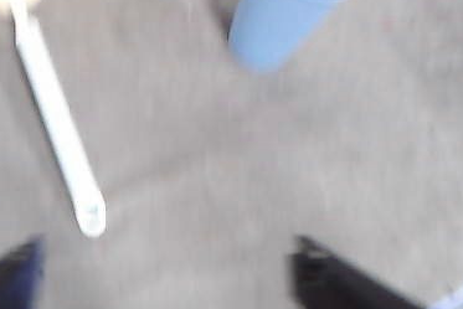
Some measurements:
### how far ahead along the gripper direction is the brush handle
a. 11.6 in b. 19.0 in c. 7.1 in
a.

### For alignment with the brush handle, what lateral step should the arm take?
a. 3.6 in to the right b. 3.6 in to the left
b.

